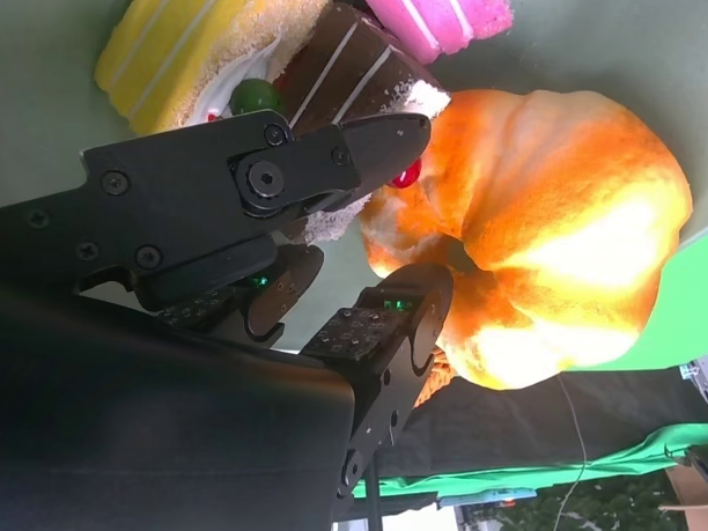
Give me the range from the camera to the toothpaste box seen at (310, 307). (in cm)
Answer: can't see any toothpaste box
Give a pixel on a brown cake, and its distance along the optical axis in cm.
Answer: (340, 86), 12.6cm
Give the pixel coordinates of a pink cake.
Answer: (443, 15)
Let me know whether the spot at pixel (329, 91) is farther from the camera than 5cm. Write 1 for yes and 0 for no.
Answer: 1
